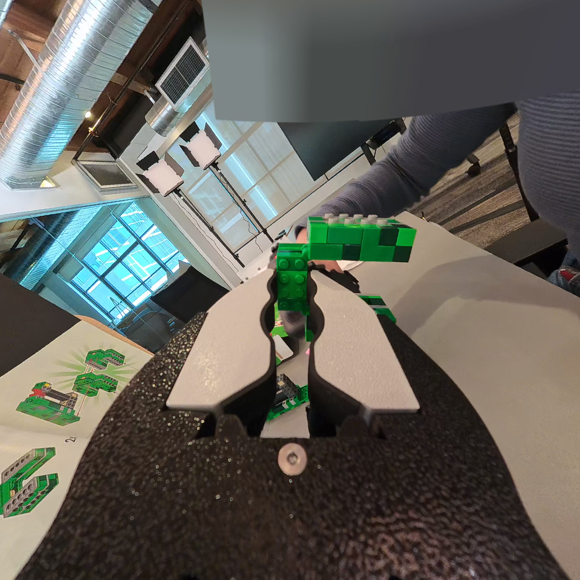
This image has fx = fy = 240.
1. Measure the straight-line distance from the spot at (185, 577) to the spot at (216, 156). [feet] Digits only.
7.8
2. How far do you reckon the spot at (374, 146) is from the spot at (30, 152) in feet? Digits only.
11.1
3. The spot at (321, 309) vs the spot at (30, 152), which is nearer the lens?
spot at (321, 309)
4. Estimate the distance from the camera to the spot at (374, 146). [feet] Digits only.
8.5
